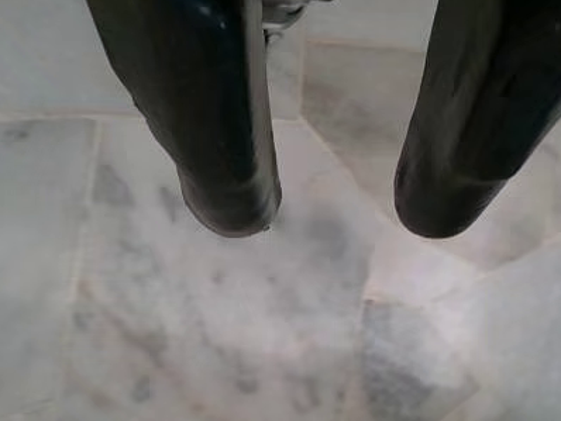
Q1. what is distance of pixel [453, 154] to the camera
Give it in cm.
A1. 7.1 centimetres.

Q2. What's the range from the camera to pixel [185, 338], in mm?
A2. 660 millimetres.

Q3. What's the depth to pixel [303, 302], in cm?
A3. 65.9 centimetres.

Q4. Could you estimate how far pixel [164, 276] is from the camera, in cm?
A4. 66.2 centimetres.

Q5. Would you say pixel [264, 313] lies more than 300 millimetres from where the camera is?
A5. Yes.

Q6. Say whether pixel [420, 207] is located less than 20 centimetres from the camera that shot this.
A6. Yes.

